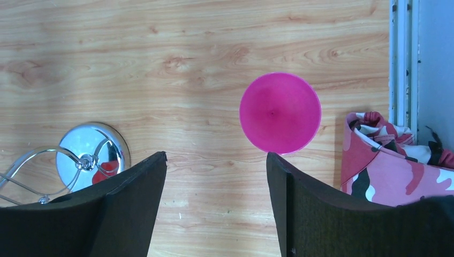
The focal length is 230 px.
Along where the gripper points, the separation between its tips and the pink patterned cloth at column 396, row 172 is 2.4 in.
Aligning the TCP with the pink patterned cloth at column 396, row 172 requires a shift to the right.
